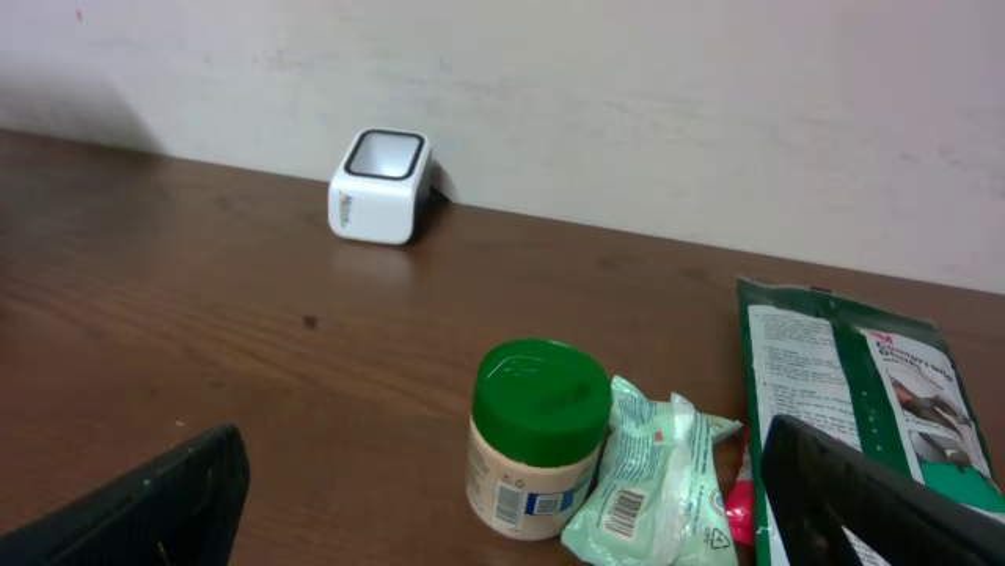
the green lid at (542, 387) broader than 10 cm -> no
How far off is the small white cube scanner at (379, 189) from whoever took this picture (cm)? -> approximately 50.2 cm
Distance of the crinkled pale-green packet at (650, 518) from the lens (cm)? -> approximately 24.7 cm
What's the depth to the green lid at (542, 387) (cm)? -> approximately 23.8 cm
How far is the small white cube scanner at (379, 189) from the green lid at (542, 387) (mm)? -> approximately 329 mm
